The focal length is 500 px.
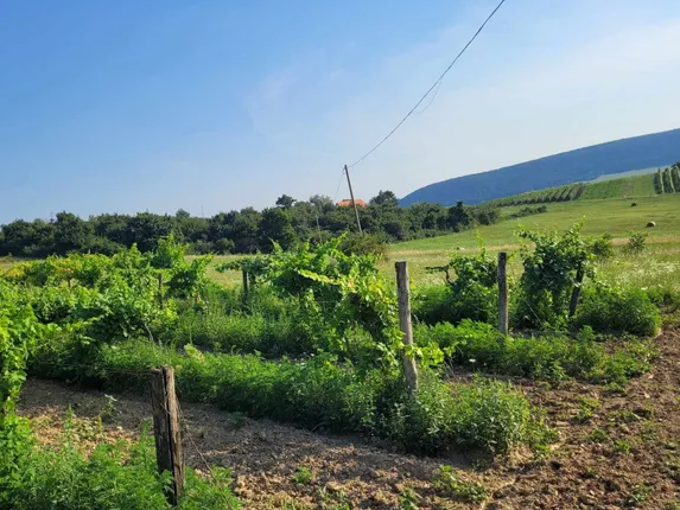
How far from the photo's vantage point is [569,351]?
7.86 metres

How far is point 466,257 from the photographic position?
37.5 feet

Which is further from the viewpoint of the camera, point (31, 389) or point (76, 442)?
point (31, 389)

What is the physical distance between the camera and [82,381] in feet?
27.4

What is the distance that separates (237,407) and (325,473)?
219 cm

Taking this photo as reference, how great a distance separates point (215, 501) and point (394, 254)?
36870 millimetres

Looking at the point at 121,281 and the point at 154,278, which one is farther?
the point at 154,278

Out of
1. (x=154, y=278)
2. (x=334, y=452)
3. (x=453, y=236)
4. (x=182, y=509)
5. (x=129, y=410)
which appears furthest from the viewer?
(x=453, y=236)

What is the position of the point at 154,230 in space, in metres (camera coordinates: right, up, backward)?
(-24.05, 3.15, -64.86)

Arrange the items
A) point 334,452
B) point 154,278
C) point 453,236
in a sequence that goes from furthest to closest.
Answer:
point 453,236 → point 154,278 → point 334,452

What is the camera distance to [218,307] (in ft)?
43.7

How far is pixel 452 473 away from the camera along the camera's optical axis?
15.8ft

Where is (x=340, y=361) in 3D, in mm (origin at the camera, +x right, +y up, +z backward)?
(-1, -1899, -8960)

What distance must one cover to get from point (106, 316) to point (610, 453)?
7672 mm

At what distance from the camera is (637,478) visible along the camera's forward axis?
4.61 m

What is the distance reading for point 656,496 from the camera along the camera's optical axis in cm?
431

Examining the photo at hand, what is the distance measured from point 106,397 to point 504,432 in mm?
5817

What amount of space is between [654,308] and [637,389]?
3333 millimetres

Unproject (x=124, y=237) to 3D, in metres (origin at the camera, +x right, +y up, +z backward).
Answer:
(-27.50, 2.18, -63.51)

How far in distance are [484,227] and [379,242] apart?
33332mm

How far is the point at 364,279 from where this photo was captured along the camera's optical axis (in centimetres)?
634

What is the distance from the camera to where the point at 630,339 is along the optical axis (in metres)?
8.93

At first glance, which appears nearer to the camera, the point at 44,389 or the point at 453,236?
the point at 44,389
